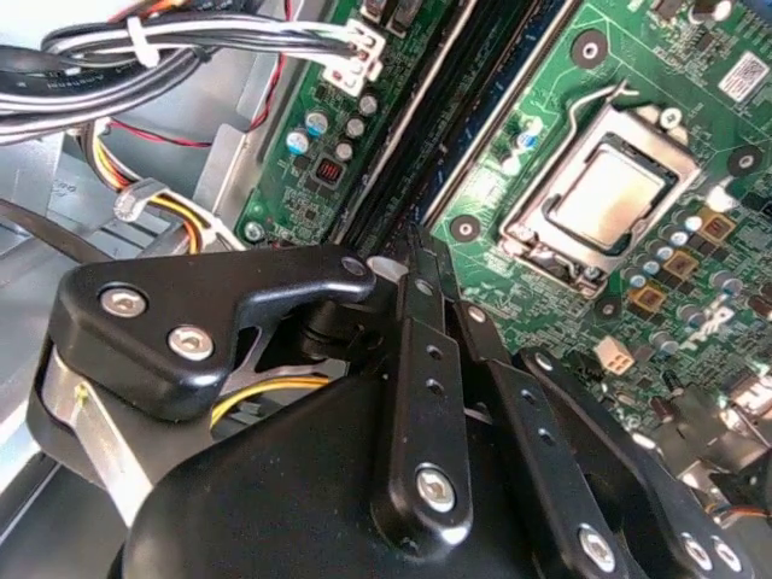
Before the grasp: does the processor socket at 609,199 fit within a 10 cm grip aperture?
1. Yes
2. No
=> 1.
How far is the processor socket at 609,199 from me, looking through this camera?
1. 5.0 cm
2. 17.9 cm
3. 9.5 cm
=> 2.
